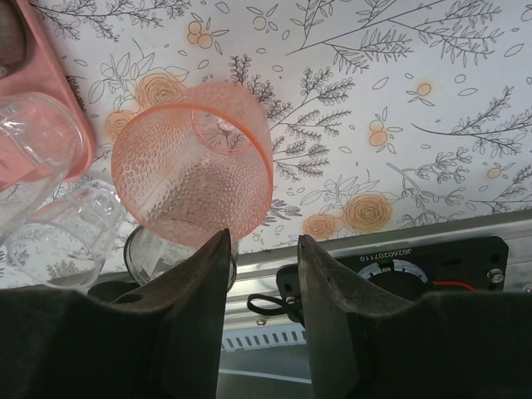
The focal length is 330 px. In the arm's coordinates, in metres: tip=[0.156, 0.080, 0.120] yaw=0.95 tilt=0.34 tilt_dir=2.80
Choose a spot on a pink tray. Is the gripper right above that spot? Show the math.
Pink tray: pixel (41, 75)
Spot straight below the gripper: (268, 216)
Offset right in the image ≈ -0.168 m
Offset up in the image ≈ 0.051 m
Image right, in the arm's axes = (cos(yaw), sin(yaw)) = (cos(0.95), sin(0.95)) = (0.582, 0.813)
Image up, in the arm's axes = (-sin(yaw), cos(yaw)) = (-0.813, 0.582)
Move = offset right × image right + offset up × image up = -0.168 × (0.582, 0.813) + 0.051 × (-0.813, 0.582) = (-0.139, -0.107) m
New position = tip + move = (0.156, 0.080) + (-0.139, -0.107) = (0.017, -0.027) m
Distance to move = √((-0.139)² + (-0.107)²) = 0.175 m
Lined up (within 0.02 m)? 0.175 ≥ 0.02, so no
